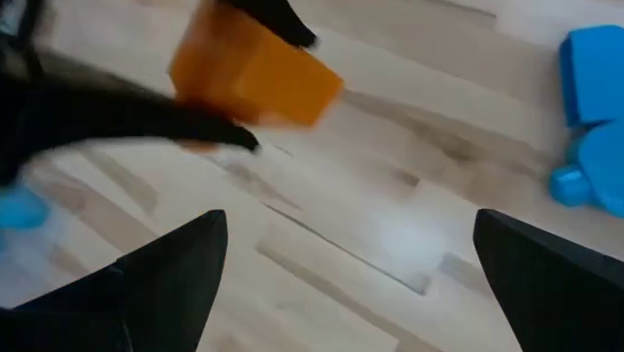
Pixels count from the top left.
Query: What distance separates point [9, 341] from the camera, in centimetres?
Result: 4.1 centimetres
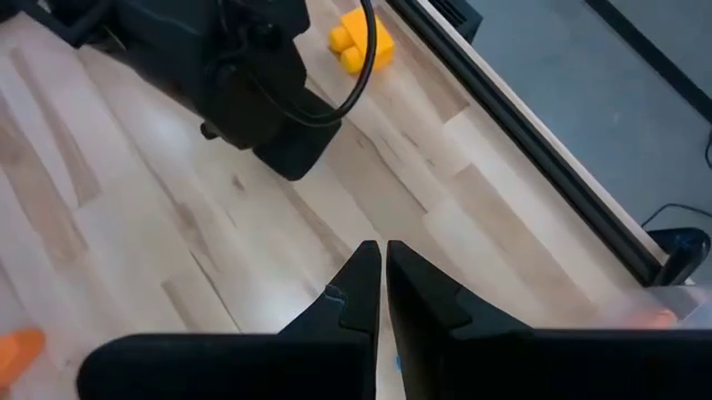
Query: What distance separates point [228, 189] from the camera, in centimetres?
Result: 40.5 centimetres
